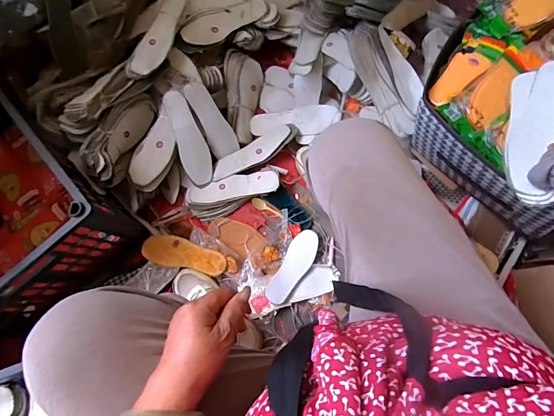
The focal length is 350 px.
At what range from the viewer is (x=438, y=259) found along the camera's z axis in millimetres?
357

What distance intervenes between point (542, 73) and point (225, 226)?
0.685 m

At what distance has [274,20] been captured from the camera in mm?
862

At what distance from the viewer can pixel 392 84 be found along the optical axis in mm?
726

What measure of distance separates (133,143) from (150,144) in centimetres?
4.8

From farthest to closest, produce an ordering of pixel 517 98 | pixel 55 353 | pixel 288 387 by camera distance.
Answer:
pixel 517 98, pixel 55 353, pixel 288 387

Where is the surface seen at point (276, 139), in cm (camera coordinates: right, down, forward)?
(0.1, -17.2, 85.9)

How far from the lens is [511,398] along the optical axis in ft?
0.643

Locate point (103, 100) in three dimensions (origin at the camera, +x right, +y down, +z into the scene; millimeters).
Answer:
(-369, -232, 755)

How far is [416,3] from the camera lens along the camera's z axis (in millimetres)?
817

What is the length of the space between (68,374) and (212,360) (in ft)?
0.456

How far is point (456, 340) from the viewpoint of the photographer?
0.802ft

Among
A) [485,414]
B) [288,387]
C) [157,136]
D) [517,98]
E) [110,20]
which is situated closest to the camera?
[485,414]

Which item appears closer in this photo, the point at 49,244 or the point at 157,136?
the point at 49,244

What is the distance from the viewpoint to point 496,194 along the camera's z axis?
0.557m

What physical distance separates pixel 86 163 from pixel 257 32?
1.678ft

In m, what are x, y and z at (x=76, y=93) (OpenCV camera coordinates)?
(-0.446, -0.257, 0.791)

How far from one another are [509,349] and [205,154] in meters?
0.728

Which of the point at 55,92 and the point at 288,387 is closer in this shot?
the point at 288,387

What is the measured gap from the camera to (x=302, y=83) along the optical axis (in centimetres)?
81.7

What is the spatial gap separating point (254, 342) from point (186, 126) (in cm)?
50.3

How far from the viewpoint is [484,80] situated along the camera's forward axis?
0.549m

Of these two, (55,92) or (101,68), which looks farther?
(101,68)
